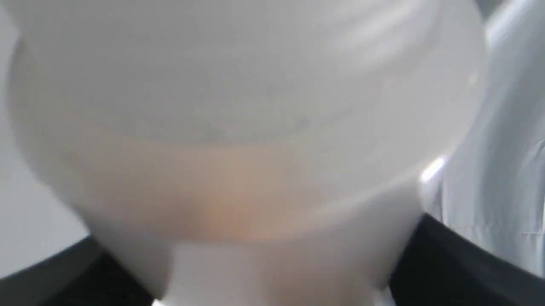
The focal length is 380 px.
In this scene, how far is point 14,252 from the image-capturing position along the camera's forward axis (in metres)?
0.224

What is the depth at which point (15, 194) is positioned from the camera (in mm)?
224

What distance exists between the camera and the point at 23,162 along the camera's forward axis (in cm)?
22.6

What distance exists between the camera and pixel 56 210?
24.5cm

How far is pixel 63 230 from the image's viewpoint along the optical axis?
0.249 meters

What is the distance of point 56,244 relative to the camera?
246mm

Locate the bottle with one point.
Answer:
(239,140)

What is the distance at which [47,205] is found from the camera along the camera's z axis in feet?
0.790

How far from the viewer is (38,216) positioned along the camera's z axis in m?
0.236
